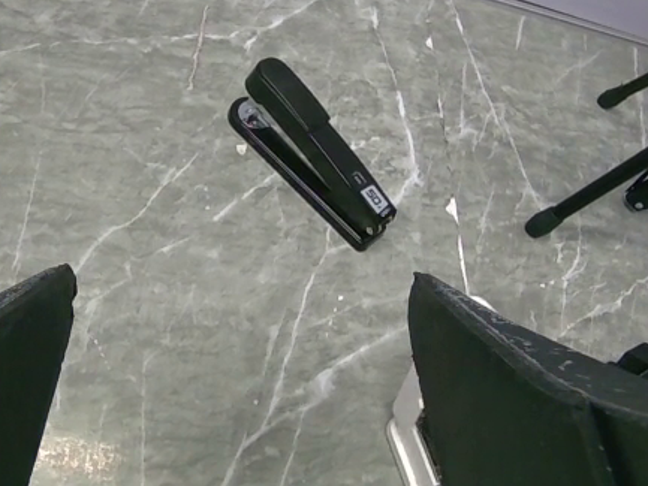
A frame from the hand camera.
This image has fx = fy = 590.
point (225,103) z-depth:
45.6 cm.
larger camera distance point (50,470) or point (536,347):
Point (50,470).
camera depth of point (557,331):
46.2 cm.
point (313,8) distance from lens:
55.1 cm.
far object point (546,229) vs point (68,358):
Point (546,229).
